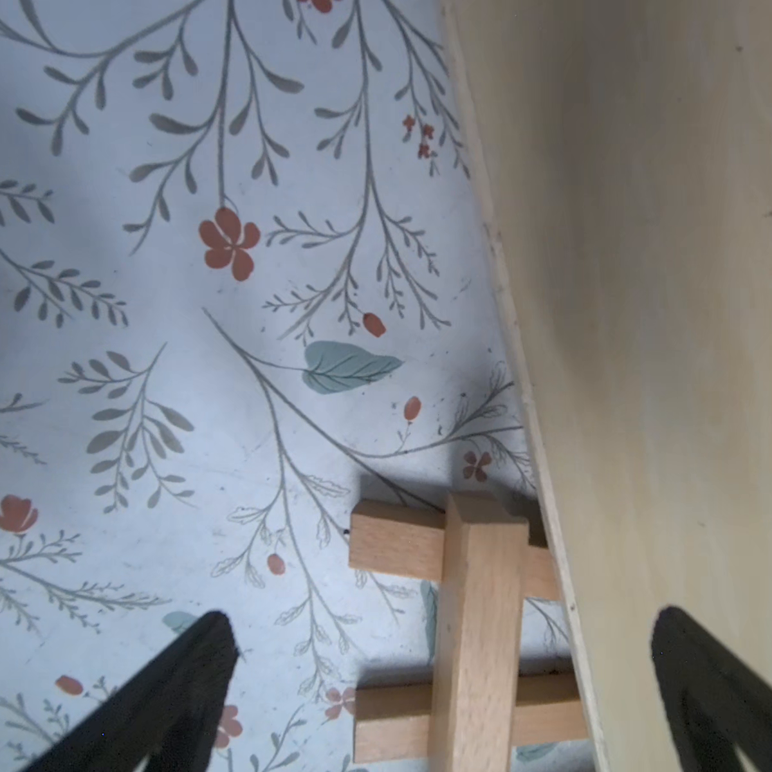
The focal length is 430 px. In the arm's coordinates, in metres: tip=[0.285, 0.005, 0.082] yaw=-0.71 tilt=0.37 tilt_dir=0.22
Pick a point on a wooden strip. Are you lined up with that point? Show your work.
Wooden strip: at (395, 534)
Where the gripper would land: (401, 511)
Error right in the image ≈ -0.003 m
Error up in the image ≈ -0.005 m
Image right, in the arm's axes = (cos(yaw), sin(yaw)) = (cos(-0.71), sin(-0.71)) = (0.758, -0.652)
Image up, in the arm's axes = (-sin(yaw), cos(yaw)) = (0.652, 0.758)
Move = error right × image right + error up × image up = -0.003 × (0.758, -0.652) + (-0.005) × (0.652, 0.758) = (-0.006, -0.002) m
New position = tip + move = (0.285, 0.005) + (-0.006, -0.002) = (0.279, 0.003) m
Distance to move = √((-0.006)² + (-0.002)²) = 0.006 m
Lined up (within 0.02 m)? 0.006 < 0.02, so yes
